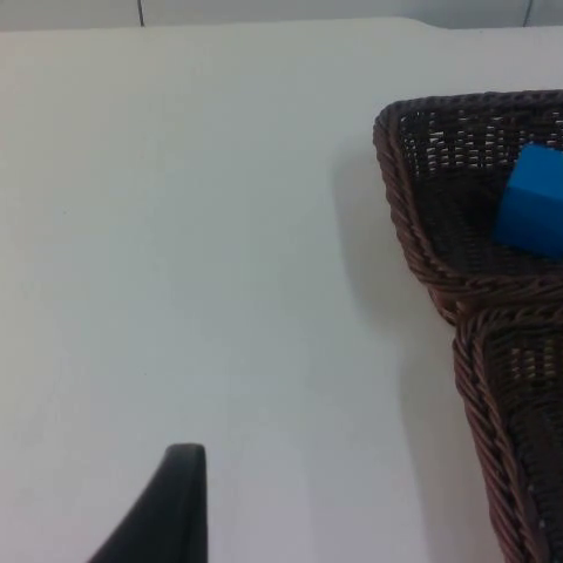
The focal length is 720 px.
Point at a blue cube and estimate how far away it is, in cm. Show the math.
Location: (545, 199)
Edges: (527, 251), (561, 150)
Span in pixels = √((561 - 527)² + (251 - 150)²) = 107 px
Physical span ≈ 7.0 cm
Depth = focal length · physical span / span in pixels = 720 · 7.0 / 107 = 47.1 cm
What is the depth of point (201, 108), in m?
0.652
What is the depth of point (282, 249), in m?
0.535
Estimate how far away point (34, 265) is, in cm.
53.3
